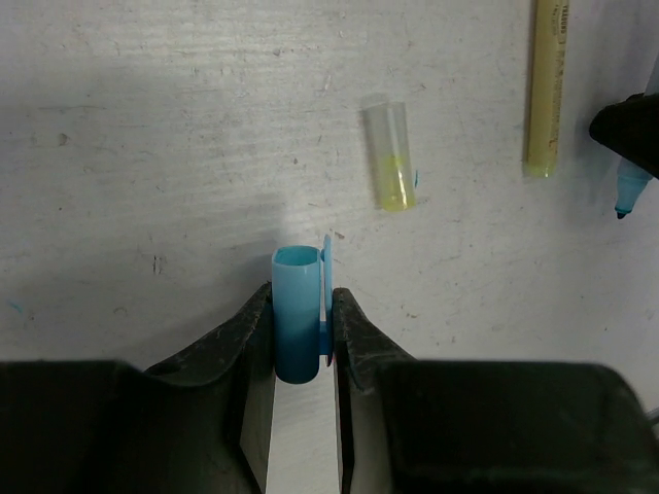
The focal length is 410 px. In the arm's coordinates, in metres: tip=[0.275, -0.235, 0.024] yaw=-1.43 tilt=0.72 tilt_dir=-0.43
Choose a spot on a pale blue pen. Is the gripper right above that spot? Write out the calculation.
Pale blue pen: pixel (632, 177)
Going straight down, the gripper lands at: (307, 296)
Error right in the picture ~ 0.158 m
Error up in the picture ~ 0.038 m
Picture right, in the arm's axes = (cos(yaw), sin(yaw)) = (cos(-1.43), sin(-1.43)) = (0.140, -0.990)
Picture up, in the arm's axes = (-sin(yaw), cos(yaw)) = (0.990, 0.140)
Move = error right * picture right + error up * picture up = 0.158 * (0.140, -0.990) + 0.038 * (0.990, 0.140) = (0.060, -0.151) m
Target = tip + move = (0.275, -0.235) + (0.060, -0.151) = (0.335, -0.386) m
Distance to move = sqrt(0.060**2 + (-0.151)**2) = 0.162 m
Lined up (within 0.02 m)? 0.162 >= 0.02, so no
